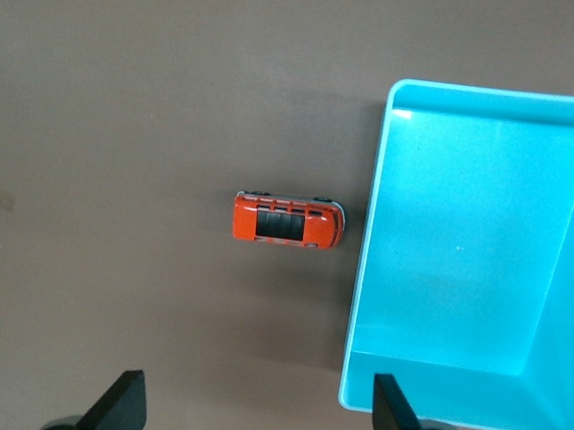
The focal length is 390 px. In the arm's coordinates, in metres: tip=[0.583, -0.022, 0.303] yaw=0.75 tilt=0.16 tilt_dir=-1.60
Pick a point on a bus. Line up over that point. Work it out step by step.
Bus: at (288, 222)
Where the gripper would land: (302, 244)
Gap right in the image ≈ -0.015 m
Gap up in the image ≈ 0.025 m
Image right, in the arm's axes = (cos(yaw), sin(yaw)) = (cos(0.75), sin(0.75)) = (0.732, 0.682)
Image up, in the arm's axes = (-sin(yaw), cos(yaw)) = (-0.682, 0.732)
Move = gap right × image right + gap up × image up = -0.015 × (0.732, 0.682) + 0.025 × (-0.682, 0.732) = (-0.028, 0.008) m
Target = tip + move = (0.583, -0.022) + (-0.028, 0.008) = (0.555, -0.014) m
Distance to move = √((-0.028)² + 0.008²) = 0.029 m
Lined up before moving (within 0.02 m)? 0.029 ≥ 0.02, so no
